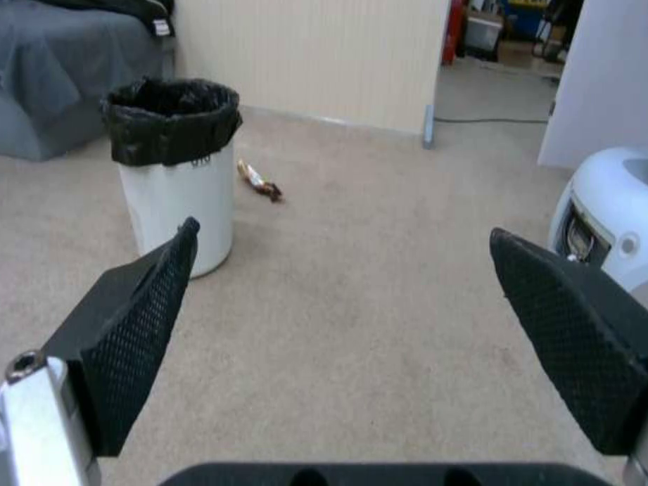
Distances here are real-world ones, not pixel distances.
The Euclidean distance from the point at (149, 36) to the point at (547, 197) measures one hundred fifty-five centimetres.
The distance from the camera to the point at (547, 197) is one hundred seventeen centimetres.
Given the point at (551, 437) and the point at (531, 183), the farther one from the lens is the point at (531, 183).
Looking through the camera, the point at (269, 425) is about forty-seven centimetres away.
